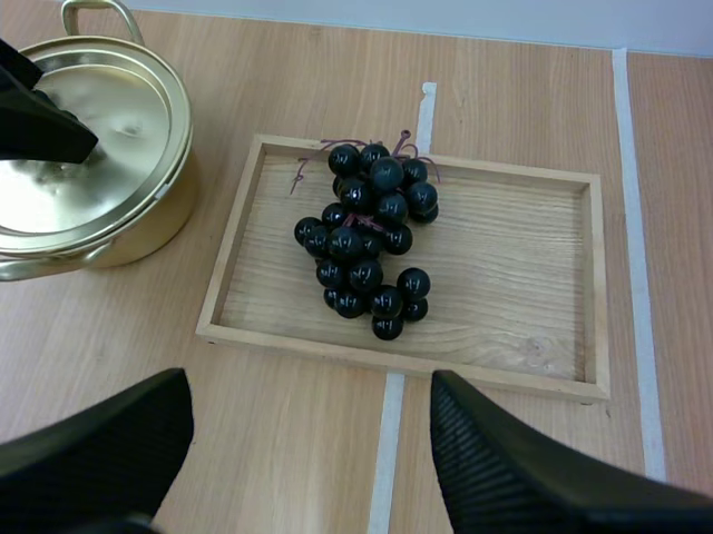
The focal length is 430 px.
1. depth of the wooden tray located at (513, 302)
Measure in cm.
Maybe 29.5 cm.
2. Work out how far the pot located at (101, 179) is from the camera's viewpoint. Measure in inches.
It's about 10.4 in away.
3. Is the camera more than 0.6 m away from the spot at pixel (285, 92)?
no
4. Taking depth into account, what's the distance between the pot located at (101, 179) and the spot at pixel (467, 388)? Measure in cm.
approx 26.1 cm
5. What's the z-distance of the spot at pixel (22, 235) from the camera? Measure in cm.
25.2 cm or so.
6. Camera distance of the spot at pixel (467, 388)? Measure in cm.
10.1 cm from the camera.
